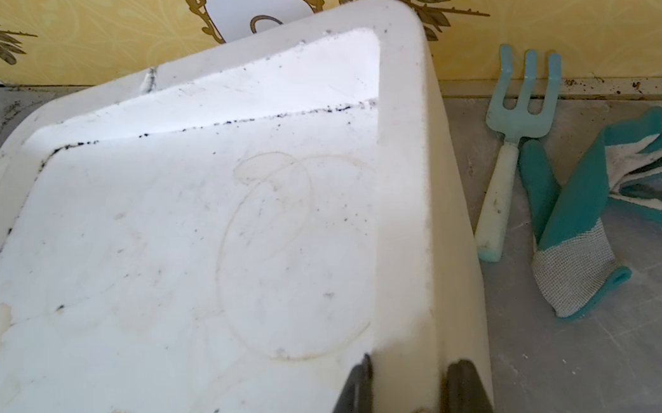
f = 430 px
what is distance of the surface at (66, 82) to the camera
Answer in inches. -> It's 26.1 in away.
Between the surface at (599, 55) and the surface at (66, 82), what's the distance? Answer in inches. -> Just about 27.4 in.
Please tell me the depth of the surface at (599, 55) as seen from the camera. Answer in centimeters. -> Roughly 35.8 cm.
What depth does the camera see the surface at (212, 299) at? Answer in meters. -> Depth: 0.161 m.
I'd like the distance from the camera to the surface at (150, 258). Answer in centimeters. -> 18.3 cm or so.
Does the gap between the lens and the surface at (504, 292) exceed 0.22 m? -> yes
